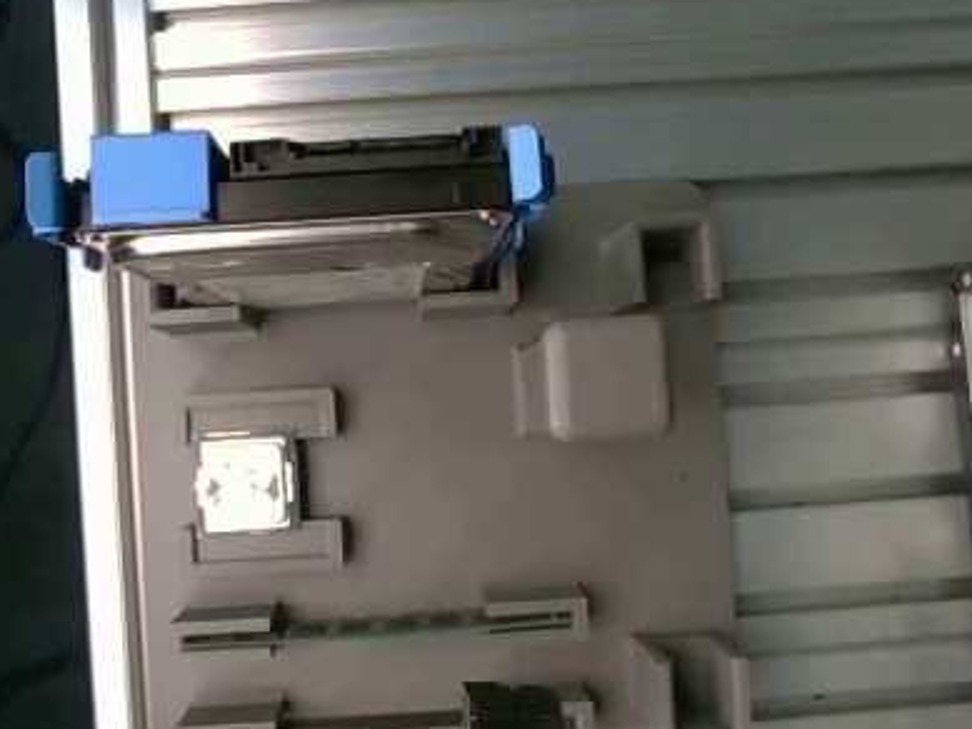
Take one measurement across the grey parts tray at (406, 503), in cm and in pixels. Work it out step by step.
True span ≈ 21.7 cm
Edge pixels: (137, 501), (723, 457)
Span in pixels = √((723 - 137)² + (501 - 457)²) = 588 px
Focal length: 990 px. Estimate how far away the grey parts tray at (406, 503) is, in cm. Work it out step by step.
Depth = focal length · true span / span in pixels = 990 · 21.7 / 588 = 36.5 cm
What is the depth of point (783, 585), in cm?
37.1
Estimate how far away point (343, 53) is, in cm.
37.7
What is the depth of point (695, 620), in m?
0.365
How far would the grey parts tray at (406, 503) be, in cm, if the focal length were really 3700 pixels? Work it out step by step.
Depth = focal length · true span / span in pixels = 3700 · 21.7 / 588 = 136.5 cm
